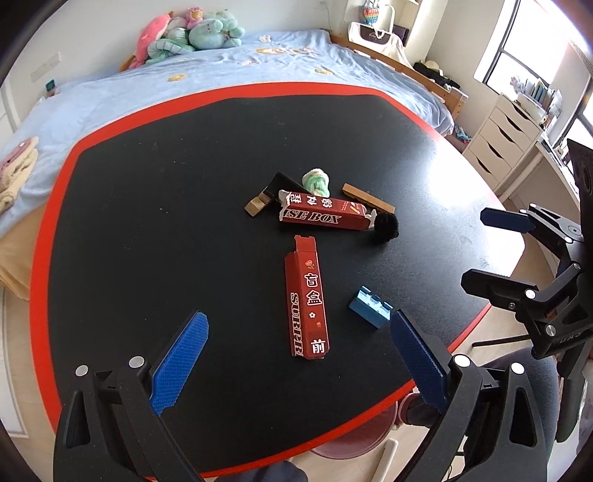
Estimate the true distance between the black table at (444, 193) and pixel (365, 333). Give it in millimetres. 242
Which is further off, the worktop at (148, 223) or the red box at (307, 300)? worktop
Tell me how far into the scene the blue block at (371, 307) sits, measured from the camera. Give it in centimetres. 16.3
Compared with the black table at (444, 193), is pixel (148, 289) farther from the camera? no
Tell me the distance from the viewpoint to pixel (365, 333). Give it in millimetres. 166
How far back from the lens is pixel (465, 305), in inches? 7.5
